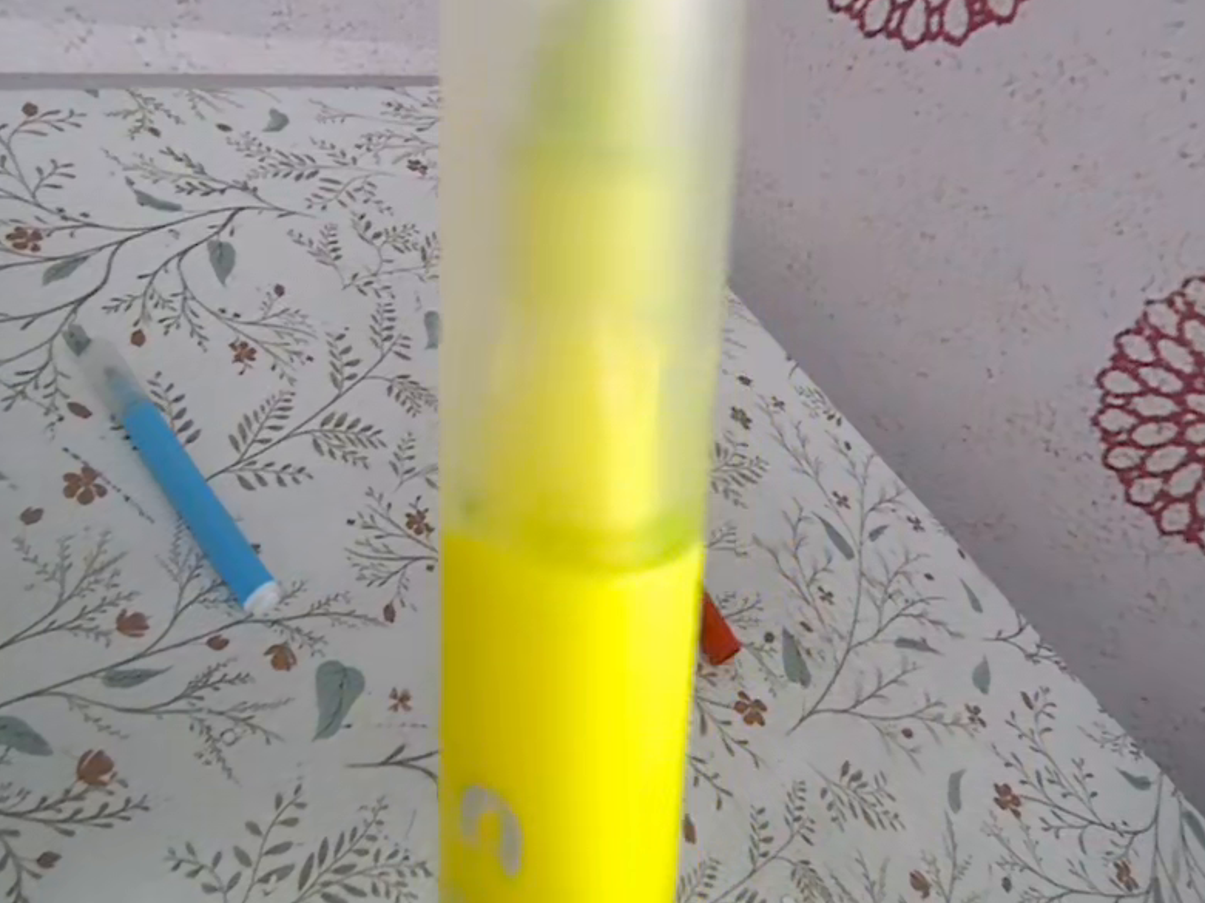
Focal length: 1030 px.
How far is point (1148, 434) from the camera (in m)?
0.653
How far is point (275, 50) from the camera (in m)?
0.679
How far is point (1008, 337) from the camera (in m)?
0.700
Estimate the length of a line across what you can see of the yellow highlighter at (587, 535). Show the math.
Real size ≈ 1.4 cm
Edges: (445, 528), (703, 542)
Apparent size = sqrt((703 - 445)^2 + (542 - 528)^2) = 258 px
